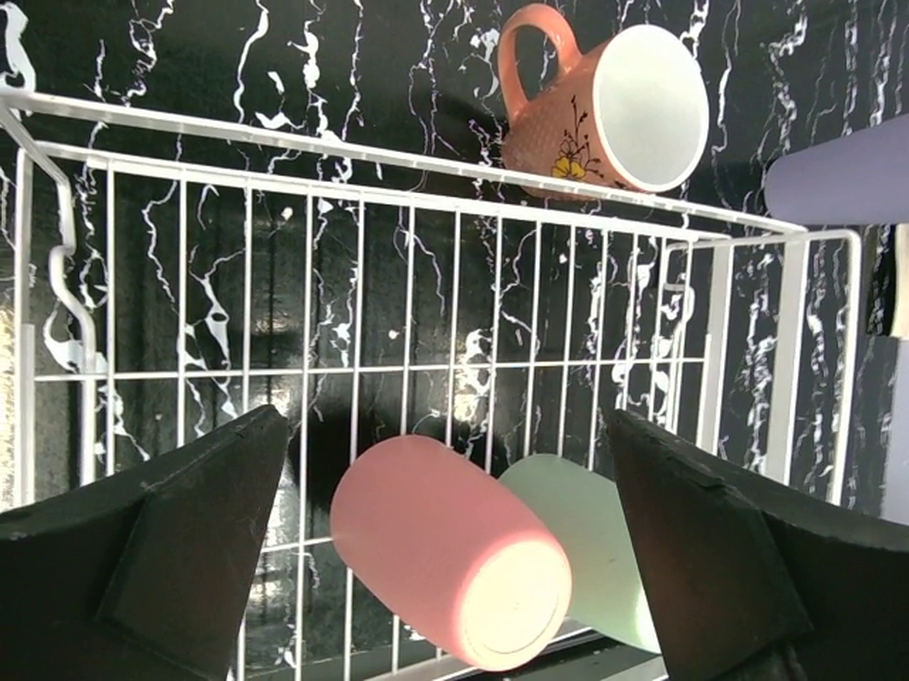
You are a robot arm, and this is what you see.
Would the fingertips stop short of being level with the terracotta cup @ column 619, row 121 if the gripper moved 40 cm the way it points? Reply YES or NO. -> NO.
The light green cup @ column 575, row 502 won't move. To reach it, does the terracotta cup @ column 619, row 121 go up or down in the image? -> Down.
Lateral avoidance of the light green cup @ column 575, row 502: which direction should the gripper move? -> Left.
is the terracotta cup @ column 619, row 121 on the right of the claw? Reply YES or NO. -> YES.
